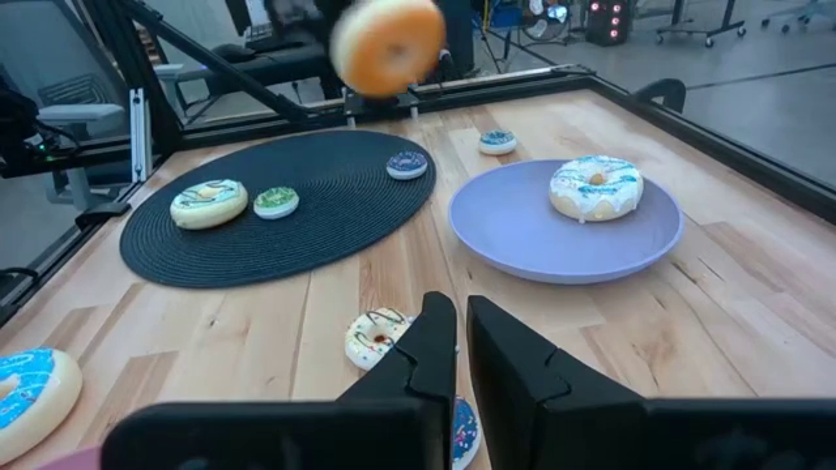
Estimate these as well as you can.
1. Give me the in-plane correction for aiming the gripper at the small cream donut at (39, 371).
26.1 centimetres to the left and 12.3 centimetres down, roughly.
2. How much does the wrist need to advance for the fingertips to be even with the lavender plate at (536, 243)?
Around 25.0 centimetres forward.
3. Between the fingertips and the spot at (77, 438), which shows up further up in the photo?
In the photo, the fingertips appear further up.
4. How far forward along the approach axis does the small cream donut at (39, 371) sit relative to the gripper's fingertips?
Estimated 13.3 centimetres.
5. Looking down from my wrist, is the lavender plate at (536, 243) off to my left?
Nope.
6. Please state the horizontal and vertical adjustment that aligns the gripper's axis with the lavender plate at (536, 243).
The in-plane displacement from the gripper axis to the lavender plate at (536, 243) amounts to 9.1 centimetres to the right and 7.7 centimetres down.
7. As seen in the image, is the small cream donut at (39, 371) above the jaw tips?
Nope.
